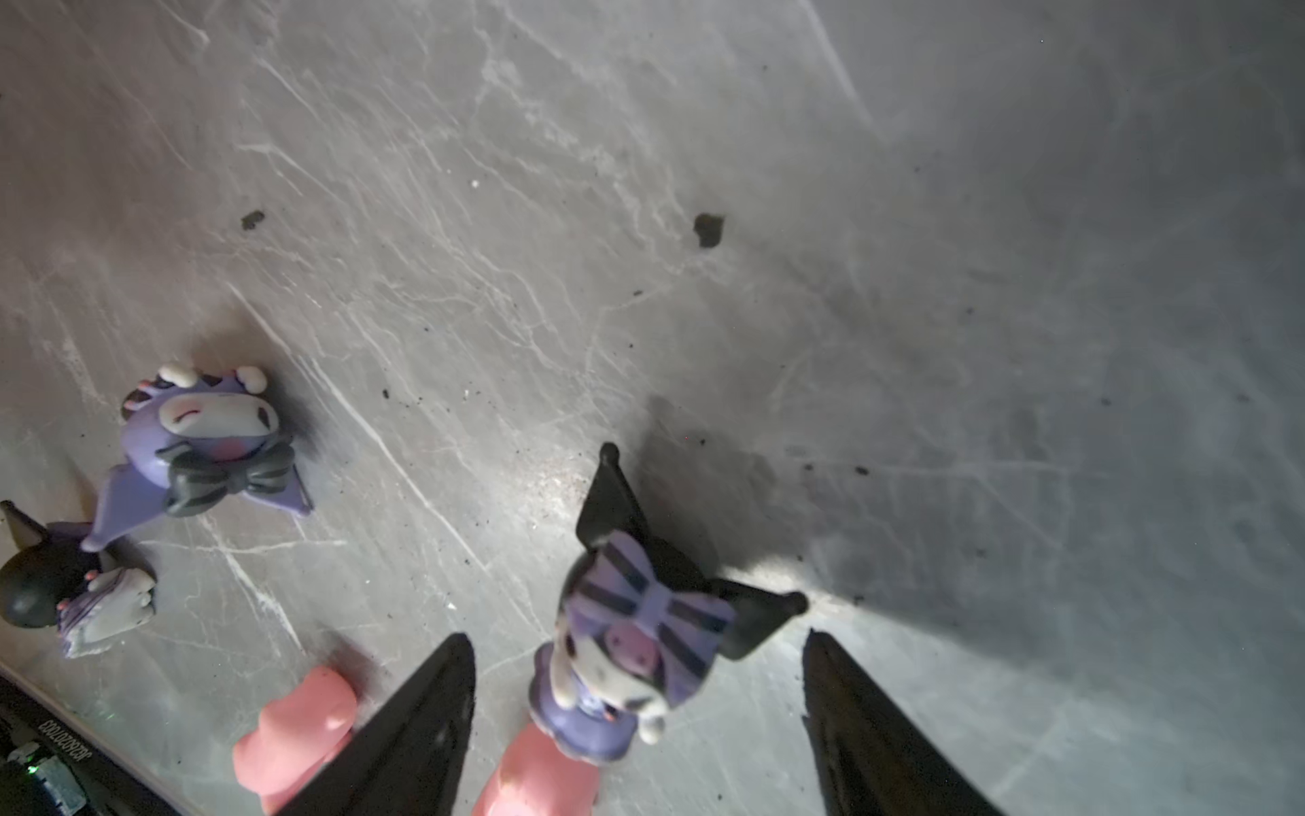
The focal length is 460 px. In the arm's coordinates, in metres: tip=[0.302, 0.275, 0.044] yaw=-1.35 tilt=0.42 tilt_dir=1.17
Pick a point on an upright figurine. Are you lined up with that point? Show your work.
Upright figurine: at (637, 651)
Spot straight below the gripper: (631, 656)
Gap right in the image ≈ 0.004 m
Gap up in the image ≈ 0.007 m
Image right, in the arm's axes = (cos(yaw), sin(yaw)) = (cos(-1.35), sin(-1.35)) = (0.219, -0.976)
Image up, in the arm's axes = (-sin(yaw), cos(yaw)) = (0.976, 0.219)
Move = gap right * image right + gap up * image up = 0.004 * (0.219, -0.976) + 0.007 * (0.976, 0.219) = (0.008, -0.002) m
Target = tip + move = (0.302, 0.275) + (0.008, -0.002) = (0.310, 0.273) m
Distance to move = sqrt(0.008^2 + (-0.002)^2) = 0.008 m
Lined up (within 0.02 m)? 0.008 < 0.02, so yes
